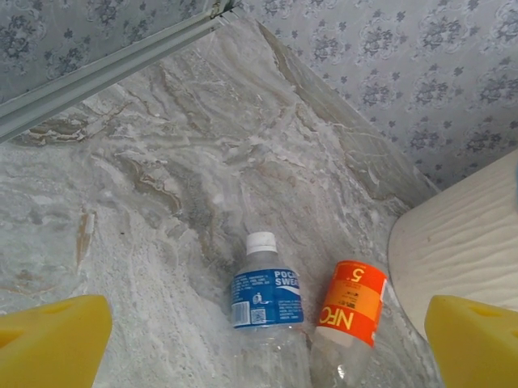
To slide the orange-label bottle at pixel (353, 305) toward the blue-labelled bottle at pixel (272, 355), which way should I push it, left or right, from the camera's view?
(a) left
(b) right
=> (a)
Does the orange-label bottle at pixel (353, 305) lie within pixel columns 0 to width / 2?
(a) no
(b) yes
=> (a)
